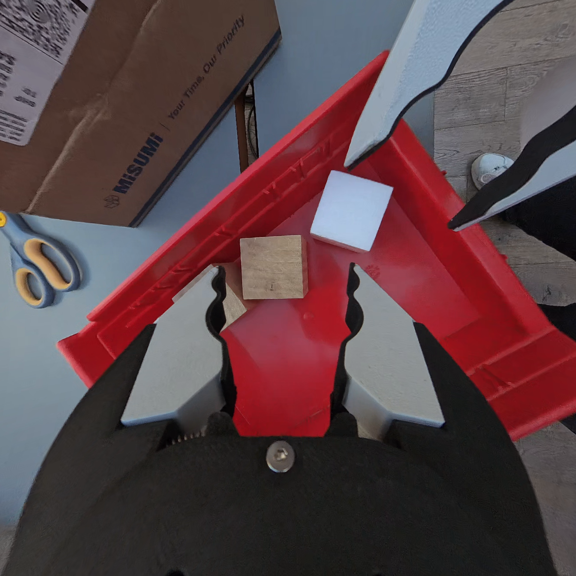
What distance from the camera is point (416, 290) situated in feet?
0.750

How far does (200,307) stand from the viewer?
0.098 meters

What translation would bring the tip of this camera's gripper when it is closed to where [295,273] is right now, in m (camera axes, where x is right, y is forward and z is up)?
(0.007, 0.038, -0.003)

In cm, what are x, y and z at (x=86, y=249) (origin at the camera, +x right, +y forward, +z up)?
(-23.1, 27.8, 4.4)

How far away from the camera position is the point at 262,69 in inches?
8.85

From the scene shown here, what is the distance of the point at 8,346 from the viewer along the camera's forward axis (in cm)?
31.4

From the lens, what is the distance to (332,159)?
0.599 feet

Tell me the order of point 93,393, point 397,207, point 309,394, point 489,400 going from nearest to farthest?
point 93,393 → point 489,400 → point 397,207 → point 309,394

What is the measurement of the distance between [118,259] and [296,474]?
306 mm

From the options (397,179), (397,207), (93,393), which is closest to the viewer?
(93,393)

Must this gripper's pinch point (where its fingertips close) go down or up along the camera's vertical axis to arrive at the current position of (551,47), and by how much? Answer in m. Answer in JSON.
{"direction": "up", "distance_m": 0.764}

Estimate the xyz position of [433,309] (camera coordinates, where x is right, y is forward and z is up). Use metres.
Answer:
(0.138, 0.228, -0.020)

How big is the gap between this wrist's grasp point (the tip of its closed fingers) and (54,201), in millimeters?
177

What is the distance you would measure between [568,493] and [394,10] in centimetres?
166.8

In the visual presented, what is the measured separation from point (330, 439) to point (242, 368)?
0.229 metres

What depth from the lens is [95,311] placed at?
16.8 cm

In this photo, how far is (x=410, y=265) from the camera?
0.226 meters

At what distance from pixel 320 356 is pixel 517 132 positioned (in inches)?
44.22

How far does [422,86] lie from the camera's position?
9.0 centimetres

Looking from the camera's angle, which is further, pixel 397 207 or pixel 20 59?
pixel 397 207

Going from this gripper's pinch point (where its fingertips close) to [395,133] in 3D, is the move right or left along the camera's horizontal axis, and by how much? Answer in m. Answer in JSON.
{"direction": "right", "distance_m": 0.076}

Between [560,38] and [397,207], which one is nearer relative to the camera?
[397,207]

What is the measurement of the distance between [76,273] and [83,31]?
236 millimetres

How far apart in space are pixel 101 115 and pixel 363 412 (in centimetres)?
22.1

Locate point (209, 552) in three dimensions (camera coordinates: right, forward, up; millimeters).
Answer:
(-13, 39, -43)

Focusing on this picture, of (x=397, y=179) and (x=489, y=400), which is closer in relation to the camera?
(x=489, y=400)

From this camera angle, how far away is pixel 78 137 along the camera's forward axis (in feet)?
0.509
